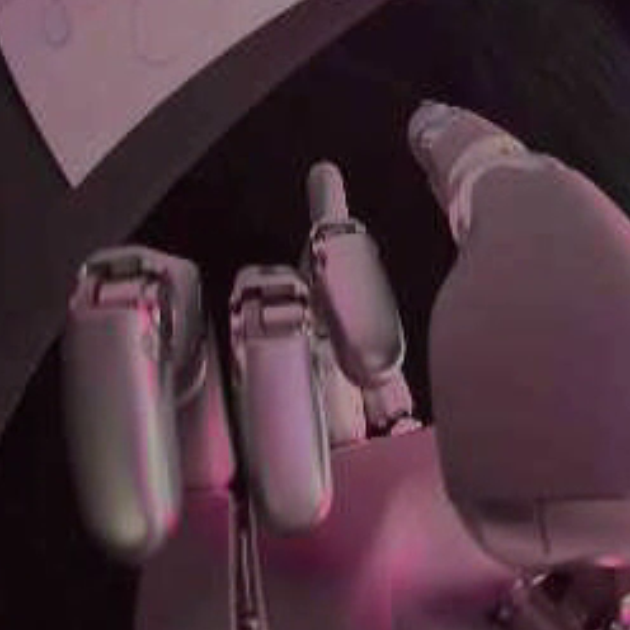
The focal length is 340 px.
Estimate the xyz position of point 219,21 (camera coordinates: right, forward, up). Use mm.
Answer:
(-72, 188, 145)

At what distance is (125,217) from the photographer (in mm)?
259

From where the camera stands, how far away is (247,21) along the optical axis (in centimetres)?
20.9

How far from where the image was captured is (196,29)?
0.177 meters

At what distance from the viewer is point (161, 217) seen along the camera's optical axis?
0.296 m

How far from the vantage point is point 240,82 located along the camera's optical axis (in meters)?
0.281

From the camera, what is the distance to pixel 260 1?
20.1 cm

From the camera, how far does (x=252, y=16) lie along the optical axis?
20.8 centimetres

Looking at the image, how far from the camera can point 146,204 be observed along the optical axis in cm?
27.3

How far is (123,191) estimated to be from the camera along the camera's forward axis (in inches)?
9.48

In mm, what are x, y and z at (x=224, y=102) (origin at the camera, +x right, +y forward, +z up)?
(-88, 282, 145)
